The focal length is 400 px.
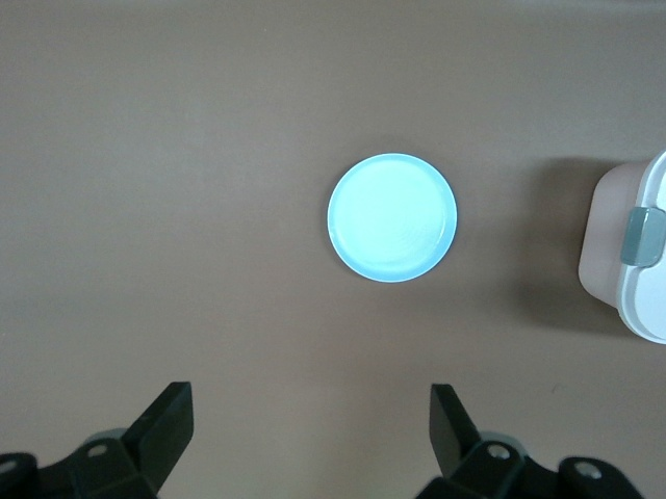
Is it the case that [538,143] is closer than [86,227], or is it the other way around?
[538,143]

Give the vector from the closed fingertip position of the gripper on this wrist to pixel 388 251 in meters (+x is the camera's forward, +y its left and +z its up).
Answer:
(0.436, -0.088, 0.067)

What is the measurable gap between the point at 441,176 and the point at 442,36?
192 millimetres

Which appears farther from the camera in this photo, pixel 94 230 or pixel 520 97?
pixel 94 230

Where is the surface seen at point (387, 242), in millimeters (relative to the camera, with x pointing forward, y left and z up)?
(599, -76, 17)

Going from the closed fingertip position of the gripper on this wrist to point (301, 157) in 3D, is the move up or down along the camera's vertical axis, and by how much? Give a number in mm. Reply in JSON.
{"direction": "up", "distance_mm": 203}

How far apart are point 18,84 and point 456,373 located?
0.787 metres

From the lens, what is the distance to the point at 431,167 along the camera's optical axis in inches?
22.36

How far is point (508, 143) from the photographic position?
0.578m

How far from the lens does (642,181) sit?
17.50 inches

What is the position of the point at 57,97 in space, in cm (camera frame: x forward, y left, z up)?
(58.7, 40.9, 23.1)

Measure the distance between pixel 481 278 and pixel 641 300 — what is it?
202mm

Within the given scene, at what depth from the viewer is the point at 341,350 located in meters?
0.632

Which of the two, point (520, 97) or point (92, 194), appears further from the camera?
point (92, 194)

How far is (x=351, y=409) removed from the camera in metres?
0.645

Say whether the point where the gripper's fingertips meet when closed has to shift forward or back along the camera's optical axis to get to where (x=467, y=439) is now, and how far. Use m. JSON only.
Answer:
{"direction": "back", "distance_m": 0.049}

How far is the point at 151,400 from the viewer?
2.143 ft

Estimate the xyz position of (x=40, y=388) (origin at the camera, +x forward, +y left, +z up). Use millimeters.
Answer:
(655, 486, -221)

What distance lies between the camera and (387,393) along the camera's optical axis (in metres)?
0.639

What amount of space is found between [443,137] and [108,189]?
504 millimetres

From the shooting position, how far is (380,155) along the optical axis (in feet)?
1.862

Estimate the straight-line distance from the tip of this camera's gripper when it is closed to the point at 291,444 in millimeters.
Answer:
556

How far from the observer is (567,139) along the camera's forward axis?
575 millimetres

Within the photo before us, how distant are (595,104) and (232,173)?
0.530 meters

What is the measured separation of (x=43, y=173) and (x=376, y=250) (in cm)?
51.6
